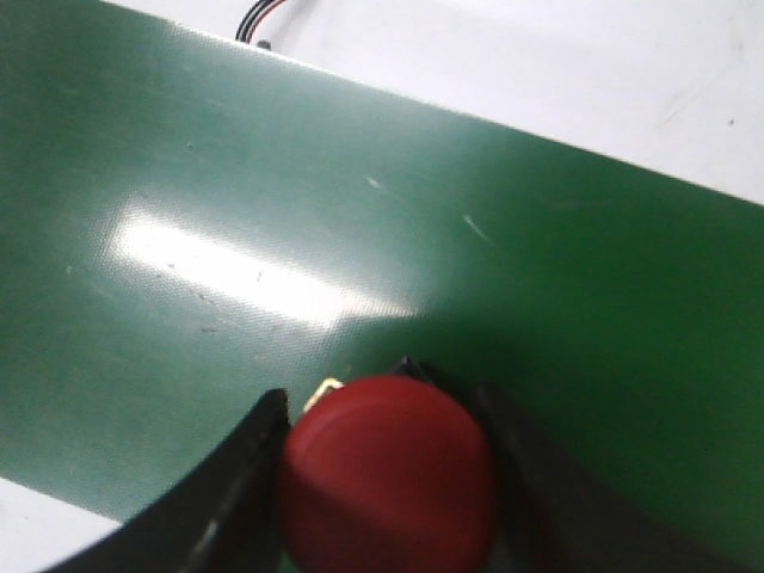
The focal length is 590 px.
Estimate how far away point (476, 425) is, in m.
0.097
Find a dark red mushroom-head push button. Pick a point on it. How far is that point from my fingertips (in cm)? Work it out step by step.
Where the fingertips would meet: at (393, 434), depth ~ 11.7 cm
Dark red mushroom-head push button: at (388, 486), depth ~ 8.8 cm
Forward = object depth - fingertip depth = 8.8 - 11.7 = -2.9 cm
Right of the fingertips ~ -0.1 cm
Down from the fingertips ~ 0.0 cm
Straight-line distance = sqrt(forward**2 + right**2 + down**2) = sqrt((-2.9)**2 + (-0.1)**2 + 0.0**2) = 2.9 cm
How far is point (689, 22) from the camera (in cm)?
26.0
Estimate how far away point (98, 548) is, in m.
0.066
